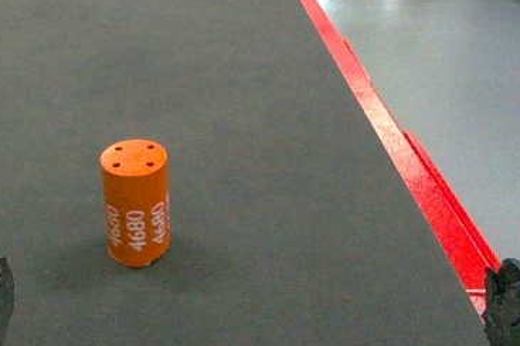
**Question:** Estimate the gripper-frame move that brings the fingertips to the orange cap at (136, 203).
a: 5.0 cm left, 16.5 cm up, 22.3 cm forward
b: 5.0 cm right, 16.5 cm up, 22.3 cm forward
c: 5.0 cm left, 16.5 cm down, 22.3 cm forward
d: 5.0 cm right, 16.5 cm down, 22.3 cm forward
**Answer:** c

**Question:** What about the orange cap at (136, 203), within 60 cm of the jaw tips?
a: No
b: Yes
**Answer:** b

